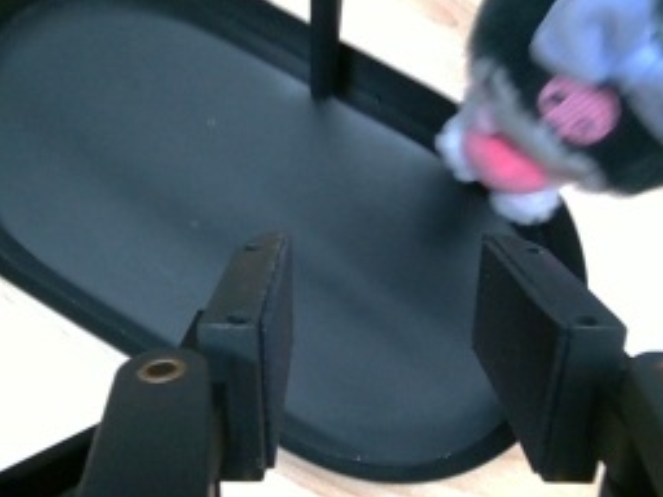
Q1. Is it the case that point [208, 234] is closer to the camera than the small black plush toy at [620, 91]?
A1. no

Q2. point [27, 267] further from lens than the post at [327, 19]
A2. yes

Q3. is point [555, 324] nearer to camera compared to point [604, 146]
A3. yes

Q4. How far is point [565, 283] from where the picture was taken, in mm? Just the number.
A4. 86

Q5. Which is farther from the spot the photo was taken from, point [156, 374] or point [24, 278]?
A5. point [24, 278]

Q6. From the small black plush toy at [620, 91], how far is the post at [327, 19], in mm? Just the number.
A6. 110

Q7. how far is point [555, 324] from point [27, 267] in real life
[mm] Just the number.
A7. 235

